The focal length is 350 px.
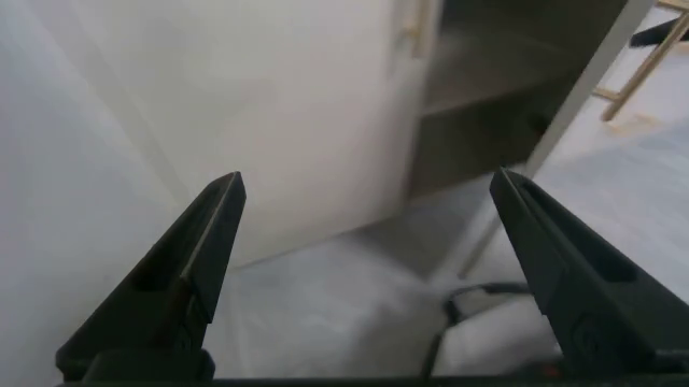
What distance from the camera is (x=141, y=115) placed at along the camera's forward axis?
0.40 m

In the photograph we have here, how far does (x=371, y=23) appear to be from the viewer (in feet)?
1.32

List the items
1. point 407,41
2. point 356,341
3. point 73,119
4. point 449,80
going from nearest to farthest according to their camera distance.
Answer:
point 73,119 < point 407,41 < point 449,80 < point 356,341

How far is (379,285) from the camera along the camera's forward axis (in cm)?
86.2

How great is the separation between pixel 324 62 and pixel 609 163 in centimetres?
100.9

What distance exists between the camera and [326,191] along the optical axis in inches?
25.81

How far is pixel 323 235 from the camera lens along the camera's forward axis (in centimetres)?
80.1

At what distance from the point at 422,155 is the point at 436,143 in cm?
5.3

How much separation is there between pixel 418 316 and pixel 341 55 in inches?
24.96

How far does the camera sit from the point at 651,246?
91.5 cm

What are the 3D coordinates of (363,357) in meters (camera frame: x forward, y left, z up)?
(0.781, -0.046, -0.363)

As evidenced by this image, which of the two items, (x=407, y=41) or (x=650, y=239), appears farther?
(x=650, y=239)

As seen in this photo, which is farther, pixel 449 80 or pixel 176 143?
pixel 449 80

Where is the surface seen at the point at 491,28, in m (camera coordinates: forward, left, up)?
(0.690, -0.295, 0.332)

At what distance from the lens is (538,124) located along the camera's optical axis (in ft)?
2.68

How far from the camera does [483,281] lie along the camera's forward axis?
87.4cm

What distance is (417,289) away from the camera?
2.818 feet

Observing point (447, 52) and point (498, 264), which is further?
point (498, 264)

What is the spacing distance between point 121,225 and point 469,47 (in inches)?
24.97

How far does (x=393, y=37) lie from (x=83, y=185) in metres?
0.37

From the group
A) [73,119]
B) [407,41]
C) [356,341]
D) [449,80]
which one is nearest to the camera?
[73,119]

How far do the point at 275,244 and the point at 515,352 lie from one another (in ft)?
1.67

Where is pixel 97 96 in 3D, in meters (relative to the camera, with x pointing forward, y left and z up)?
(0.369, 0.261, 0.106)
